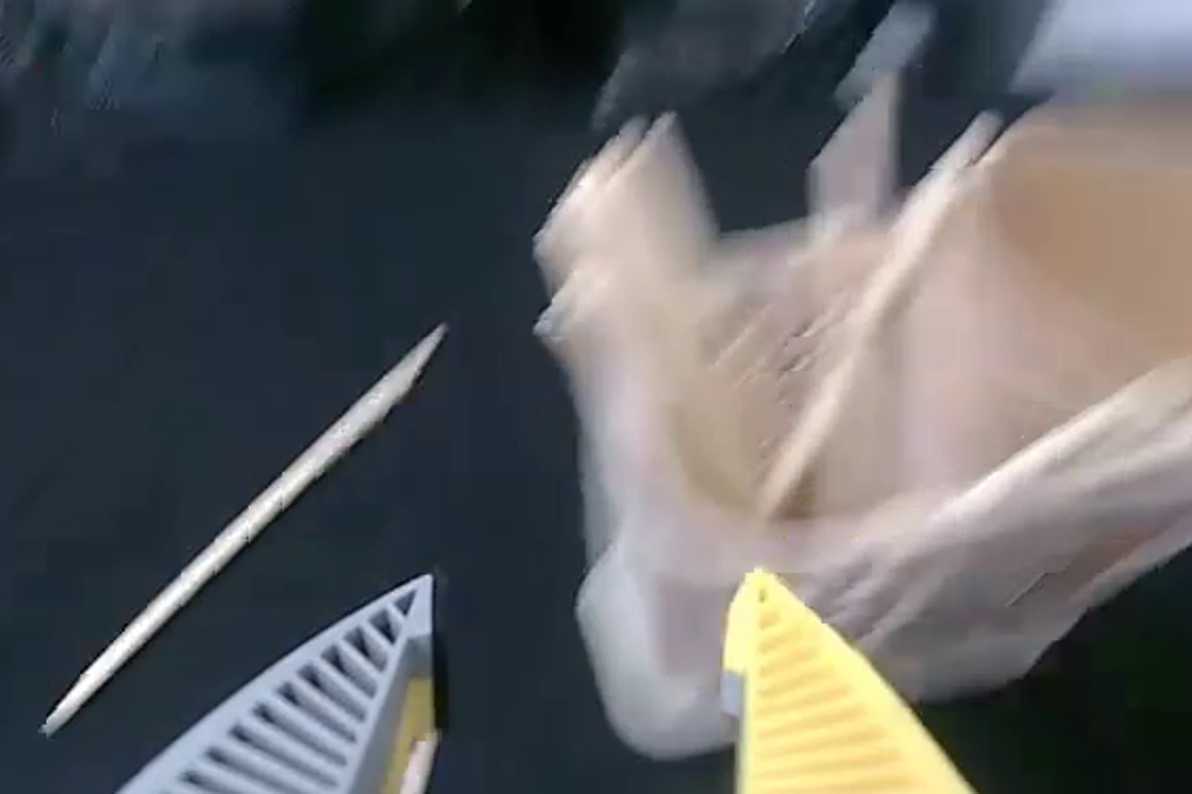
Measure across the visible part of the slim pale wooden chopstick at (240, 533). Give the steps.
True size ≈ 18.7 cm
Opposite edges: (42, 725), (441, 340)
Size in the image = sqrt((441 - 42)^2 + (725 - 340)^2) = 554 px
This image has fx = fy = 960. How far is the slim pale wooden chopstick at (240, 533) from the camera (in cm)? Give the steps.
Depth = focal length * true size / size in the image = 960 * 18.7 / 554 = 32.4 cm
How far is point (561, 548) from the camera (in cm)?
32.1
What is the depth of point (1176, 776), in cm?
27.8
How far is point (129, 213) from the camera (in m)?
0.399
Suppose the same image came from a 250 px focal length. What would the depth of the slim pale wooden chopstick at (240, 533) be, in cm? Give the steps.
Depth = focal length * true size / size in the image = 250 * 18.7 / 554 = 8.4 cm
